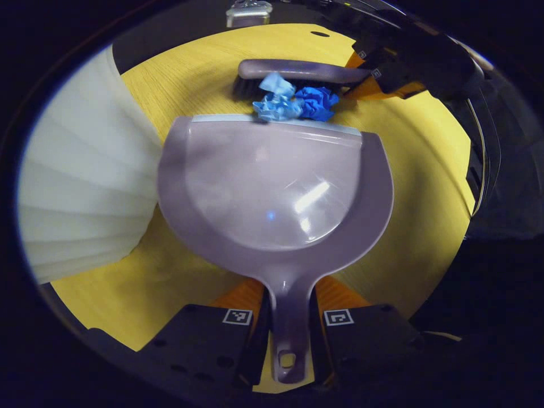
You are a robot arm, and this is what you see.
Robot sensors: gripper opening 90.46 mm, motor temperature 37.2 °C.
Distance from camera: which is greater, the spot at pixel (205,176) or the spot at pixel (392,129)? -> the spot at pixel (392,129)
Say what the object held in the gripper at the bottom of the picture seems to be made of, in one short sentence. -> It seems to be made of plastic.
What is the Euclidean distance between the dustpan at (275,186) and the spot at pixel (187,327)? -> 140 mm
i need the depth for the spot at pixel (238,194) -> 160 mm
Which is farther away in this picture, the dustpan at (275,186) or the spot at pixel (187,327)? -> the dustpan at (275,186)
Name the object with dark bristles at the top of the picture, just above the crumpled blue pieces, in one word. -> Brush
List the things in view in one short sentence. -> A dustpan, a brush, crumpled blue pieces, a white ribbed object and two robot grippers are in view around a yellow table.
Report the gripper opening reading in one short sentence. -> The gripper opening is 90.46 mm.
